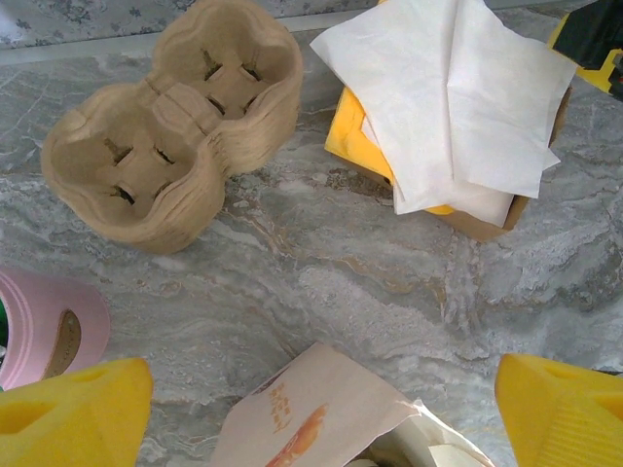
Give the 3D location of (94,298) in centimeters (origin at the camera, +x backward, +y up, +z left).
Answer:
(-35.9, -6.1, 21.0)

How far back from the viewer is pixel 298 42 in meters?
0.472

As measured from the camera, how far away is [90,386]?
0.074 metres

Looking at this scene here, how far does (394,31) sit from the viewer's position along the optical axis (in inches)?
16.28

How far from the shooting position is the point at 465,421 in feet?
1.328

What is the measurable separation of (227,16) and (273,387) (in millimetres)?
308

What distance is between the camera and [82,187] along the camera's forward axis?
278 millimetres

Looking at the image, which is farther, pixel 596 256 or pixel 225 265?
pixel 596 256

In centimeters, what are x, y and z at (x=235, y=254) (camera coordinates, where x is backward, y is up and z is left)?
(-40.7, -2.2, 8.6)

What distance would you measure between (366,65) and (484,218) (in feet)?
0.675

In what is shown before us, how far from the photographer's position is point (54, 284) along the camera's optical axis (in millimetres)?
301

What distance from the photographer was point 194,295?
39.2 cm

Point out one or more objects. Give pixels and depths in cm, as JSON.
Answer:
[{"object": "brown box", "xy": [487, 227], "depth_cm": 40.4}, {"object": "moulded two-cup carrier", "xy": [170, 131], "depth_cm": 28.8}]

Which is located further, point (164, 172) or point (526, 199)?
point (526, 199)

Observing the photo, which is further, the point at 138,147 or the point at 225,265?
the point at 225,265

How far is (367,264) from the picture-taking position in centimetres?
42.5

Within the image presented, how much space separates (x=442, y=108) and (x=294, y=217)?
207 mm

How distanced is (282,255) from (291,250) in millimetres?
11
